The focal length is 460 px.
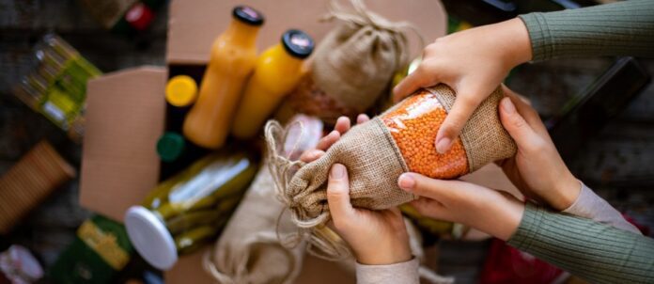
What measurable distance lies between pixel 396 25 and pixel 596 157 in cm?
62

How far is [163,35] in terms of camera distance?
1021mm

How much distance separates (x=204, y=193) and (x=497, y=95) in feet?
1.48

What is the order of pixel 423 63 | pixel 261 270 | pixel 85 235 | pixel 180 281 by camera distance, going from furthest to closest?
pixel 85 235
pixel 180 281
pixel 261 270
pixel 423 63

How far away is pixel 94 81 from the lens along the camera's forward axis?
2.68 ft

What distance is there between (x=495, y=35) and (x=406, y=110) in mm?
119

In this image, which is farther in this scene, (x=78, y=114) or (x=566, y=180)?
(x=78, y=114)

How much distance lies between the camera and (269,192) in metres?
0.66

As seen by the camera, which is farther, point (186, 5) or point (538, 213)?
point (186, 5)

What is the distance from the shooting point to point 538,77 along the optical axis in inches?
37.8

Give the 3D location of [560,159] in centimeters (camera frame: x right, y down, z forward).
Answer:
(25, 2, 49)

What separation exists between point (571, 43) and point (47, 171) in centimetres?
101

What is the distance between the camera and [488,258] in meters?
0.97

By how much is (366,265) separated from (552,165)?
0.22 metres

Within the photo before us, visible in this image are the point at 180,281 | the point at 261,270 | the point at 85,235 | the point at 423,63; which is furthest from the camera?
the point at 85,235

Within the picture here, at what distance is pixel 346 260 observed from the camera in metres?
0.65

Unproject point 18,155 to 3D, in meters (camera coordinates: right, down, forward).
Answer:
(-0.72, 0.03, 1.07)

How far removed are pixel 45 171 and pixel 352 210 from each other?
82 centimetres

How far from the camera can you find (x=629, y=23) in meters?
0.46

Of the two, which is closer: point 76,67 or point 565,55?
point 565,55

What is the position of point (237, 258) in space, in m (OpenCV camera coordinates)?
(-0.13, 0.16, 0.65)

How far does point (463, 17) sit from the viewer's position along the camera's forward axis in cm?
78

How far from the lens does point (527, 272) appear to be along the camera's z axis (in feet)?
2.99
